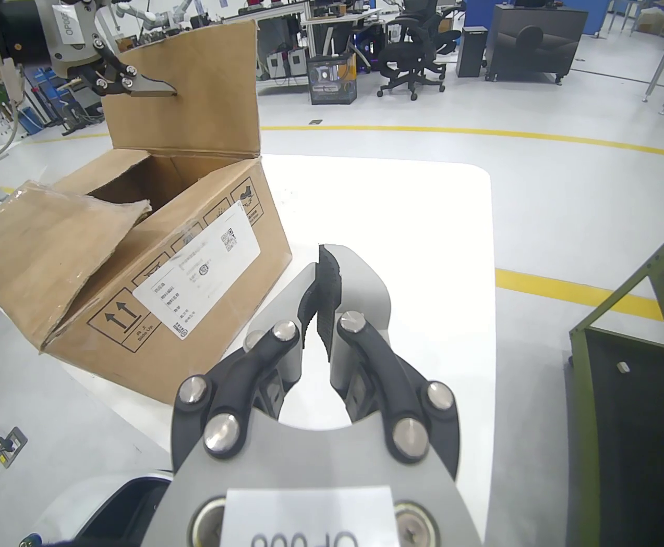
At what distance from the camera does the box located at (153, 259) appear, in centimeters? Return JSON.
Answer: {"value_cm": 18.4}
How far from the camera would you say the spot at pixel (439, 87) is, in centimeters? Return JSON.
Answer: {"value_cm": 254.5}
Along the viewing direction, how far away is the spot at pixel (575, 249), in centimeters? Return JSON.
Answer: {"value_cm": 111.0}
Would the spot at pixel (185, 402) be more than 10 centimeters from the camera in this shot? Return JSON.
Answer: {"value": false}
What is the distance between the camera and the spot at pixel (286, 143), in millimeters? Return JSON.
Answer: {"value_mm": 2146}
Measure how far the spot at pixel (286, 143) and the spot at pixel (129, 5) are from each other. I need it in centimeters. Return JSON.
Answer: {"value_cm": 393.8}
